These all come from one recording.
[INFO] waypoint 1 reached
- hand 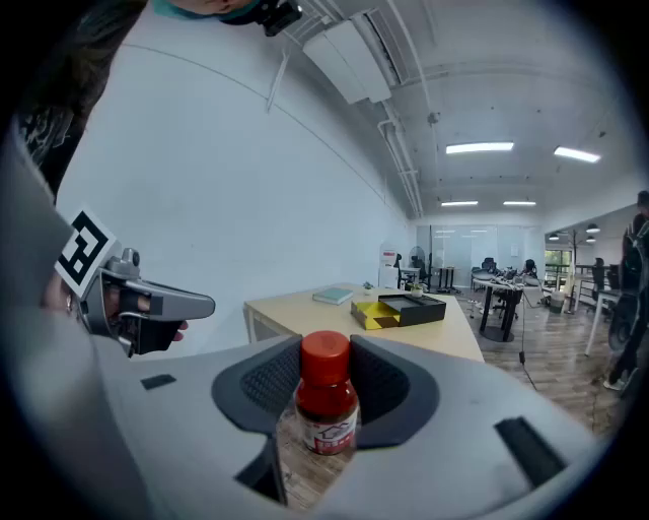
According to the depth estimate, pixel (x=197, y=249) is 0.6 m from the camera.
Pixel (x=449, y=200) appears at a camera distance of 4.3 m.
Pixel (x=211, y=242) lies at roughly 0.7 m from the camera.
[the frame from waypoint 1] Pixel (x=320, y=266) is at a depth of 1.4 m.
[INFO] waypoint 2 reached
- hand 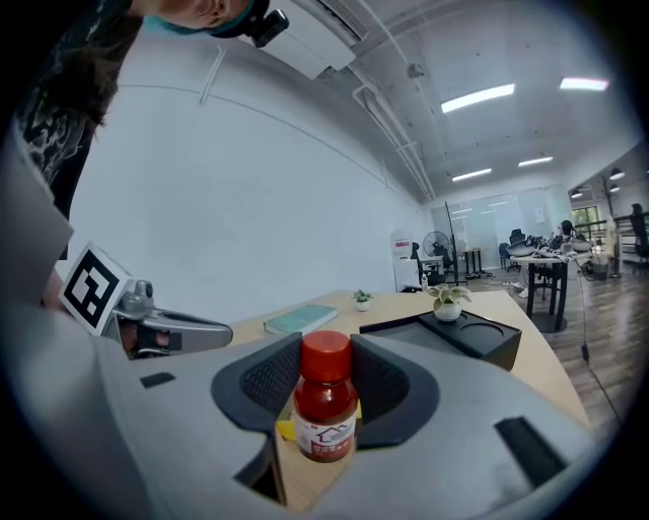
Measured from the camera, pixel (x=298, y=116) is 1.2 m away.
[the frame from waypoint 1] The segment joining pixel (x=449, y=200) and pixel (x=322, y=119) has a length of 5.3 m.
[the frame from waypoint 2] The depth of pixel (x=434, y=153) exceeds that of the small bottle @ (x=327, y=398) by 3.3 m.
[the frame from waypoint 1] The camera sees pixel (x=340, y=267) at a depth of 1.6 m.
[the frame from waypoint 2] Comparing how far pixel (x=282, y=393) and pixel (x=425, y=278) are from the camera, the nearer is pixel (x=282, y=393).
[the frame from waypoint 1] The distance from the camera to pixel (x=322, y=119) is 1.4 m.
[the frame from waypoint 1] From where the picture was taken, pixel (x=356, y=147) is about 2.0 m away.
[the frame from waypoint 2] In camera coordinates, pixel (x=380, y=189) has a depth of 2.3 m.
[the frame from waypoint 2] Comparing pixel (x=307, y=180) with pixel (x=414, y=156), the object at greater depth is pixel (x=414, y=156).
